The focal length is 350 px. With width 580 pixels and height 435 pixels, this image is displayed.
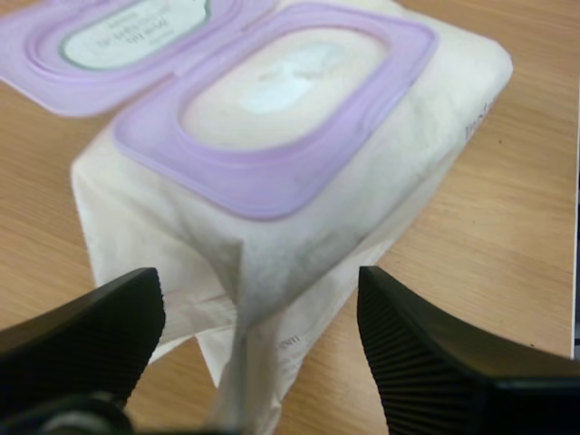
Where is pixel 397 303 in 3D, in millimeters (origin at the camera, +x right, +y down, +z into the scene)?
(24, 21, 84)

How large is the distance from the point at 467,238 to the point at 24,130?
0.245 m

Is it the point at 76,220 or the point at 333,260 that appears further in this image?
the point at 76,220

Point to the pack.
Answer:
(299, 246)

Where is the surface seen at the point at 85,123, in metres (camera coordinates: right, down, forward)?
(-0.119, -0.052, 0.197)

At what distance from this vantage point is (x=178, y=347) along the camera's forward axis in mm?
146

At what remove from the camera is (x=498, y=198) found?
0.636 feet

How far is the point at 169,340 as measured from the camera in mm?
143

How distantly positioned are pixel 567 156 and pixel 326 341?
18.5cm

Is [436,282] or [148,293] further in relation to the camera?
[436,282]

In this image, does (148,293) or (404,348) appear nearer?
(404,348)

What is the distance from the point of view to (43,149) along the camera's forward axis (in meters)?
0.187

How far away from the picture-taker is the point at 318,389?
145 mm

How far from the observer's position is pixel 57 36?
0.424 feet

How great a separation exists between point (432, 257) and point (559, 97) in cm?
15.6

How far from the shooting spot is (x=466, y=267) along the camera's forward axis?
17.5 centimetres

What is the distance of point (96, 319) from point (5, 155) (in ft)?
0.524

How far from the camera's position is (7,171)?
0.591 ft
